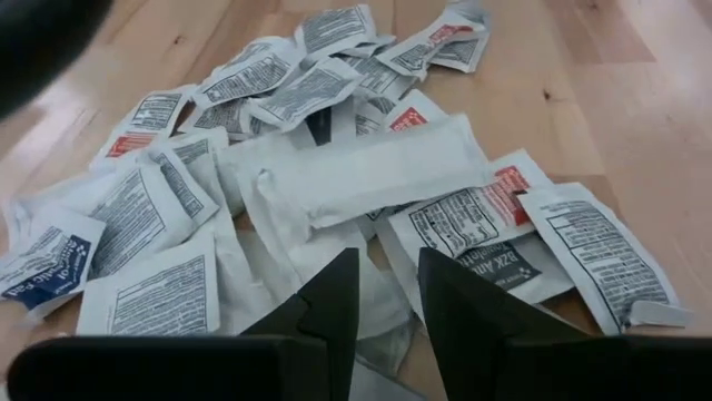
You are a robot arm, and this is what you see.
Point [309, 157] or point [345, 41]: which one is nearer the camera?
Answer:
point [309, 157]
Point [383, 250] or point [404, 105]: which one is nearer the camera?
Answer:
point [383, 250]
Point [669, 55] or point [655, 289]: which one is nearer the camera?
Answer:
point [655, 289]
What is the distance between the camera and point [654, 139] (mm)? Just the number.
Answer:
148
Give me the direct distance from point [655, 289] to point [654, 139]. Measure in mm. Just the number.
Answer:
73
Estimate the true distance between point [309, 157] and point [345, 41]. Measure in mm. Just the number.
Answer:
89
